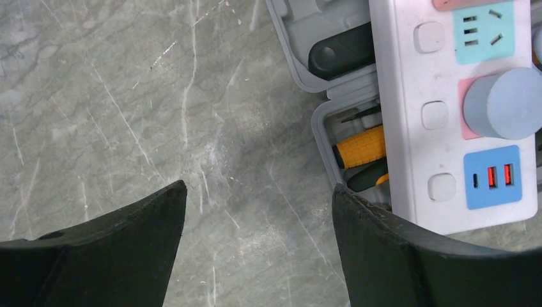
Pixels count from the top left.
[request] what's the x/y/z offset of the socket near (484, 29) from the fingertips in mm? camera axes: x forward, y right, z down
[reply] (-1, 123, -86)
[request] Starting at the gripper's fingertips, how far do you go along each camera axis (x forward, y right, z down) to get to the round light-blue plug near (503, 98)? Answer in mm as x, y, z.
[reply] (-13, 123, -46)
